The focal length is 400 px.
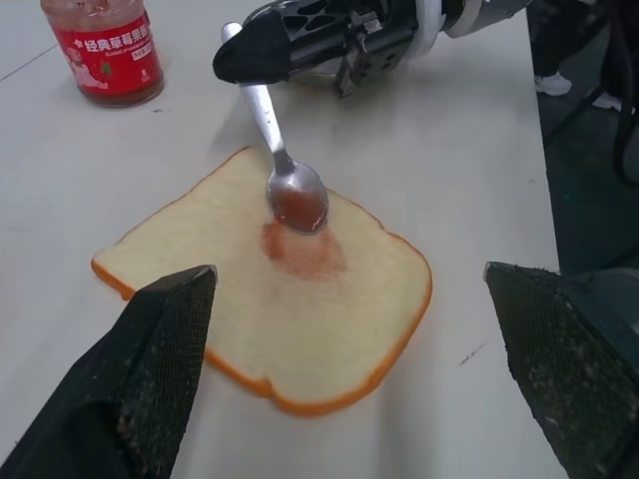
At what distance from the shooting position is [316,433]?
0.487 feet

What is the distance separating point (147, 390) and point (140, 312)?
0.57 inches

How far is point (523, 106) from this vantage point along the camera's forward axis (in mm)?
303

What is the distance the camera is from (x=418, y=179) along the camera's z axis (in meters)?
0.242

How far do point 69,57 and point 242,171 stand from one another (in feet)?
0.440

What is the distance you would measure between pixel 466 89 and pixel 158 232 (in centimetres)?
25.8

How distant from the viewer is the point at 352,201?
22.5 cm

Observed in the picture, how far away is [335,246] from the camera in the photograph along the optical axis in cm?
19.8

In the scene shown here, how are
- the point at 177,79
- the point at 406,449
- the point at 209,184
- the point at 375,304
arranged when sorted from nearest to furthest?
the point at 406,449 < the point at 375,304 < the point at 209,184 < the point at 177,79

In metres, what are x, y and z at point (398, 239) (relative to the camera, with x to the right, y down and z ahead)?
(0.042, -0.002, 0.206)

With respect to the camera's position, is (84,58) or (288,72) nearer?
(288,72)

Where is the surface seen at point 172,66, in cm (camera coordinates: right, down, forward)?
(-11.6, -14.1, 31.0)

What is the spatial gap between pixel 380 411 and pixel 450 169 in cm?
16.1

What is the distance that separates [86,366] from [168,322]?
15 millimetres

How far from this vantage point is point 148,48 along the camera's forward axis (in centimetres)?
25.8

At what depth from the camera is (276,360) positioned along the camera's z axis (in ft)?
0.534

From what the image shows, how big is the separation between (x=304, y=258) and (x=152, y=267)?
0.240ft

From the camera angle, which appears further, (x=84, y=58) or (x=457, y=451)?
(x=84, y=58)

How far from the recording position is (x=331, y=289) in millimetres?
185

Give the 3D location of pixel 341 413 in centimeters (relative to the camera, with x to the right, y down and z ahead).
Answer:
(0.9, 6.7, 15.3)

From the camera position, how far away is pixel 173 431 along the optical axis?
70 millimetres

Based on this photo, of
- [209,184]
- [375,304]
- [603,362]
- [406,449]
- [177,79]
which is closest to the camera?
[603,362]

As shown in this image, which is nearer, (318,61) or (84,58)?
(318,61)
